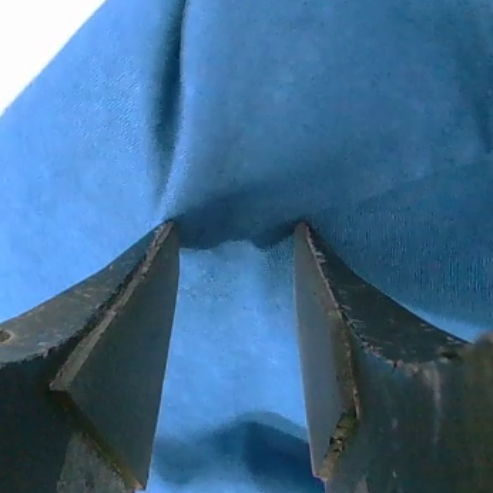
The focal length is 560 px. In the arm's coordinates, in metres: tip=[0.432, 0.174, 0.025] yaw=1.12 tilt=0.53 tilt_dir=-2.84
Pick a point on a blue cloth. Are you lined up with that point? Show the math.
Blue cloth: at (415, 40)
Spot straight below the gripper: (235, 234)
Gap right in the image ≈ 0.038 m
Gap up in the image ≈ 0.054 m
Image right, in the arm's axes = (cos(yaw), sin(yaw)) = (cos(1.12), sin(1.12)) = (0.436, 0.900)
Image up, in the arm's axes = (-sin(yaw), cos(yaw)) = (-0.900, 0.436)
Move = gap right * image right + gap up * image up = 0.038 * (0.436, 0.900) + 0.054 * (-0.900, 0.436) = (-0.032, 0.058) m
Goal = tip + move = (0.432, 0.174) + (-0.032, 0.058) = (0.400, 0.232) m
Length of the move = sqrt((-0.032)^2 + 0.058^2) = 0.066 m
Lined up (within 0.02 m)? 0.066 >= 0.02, so no
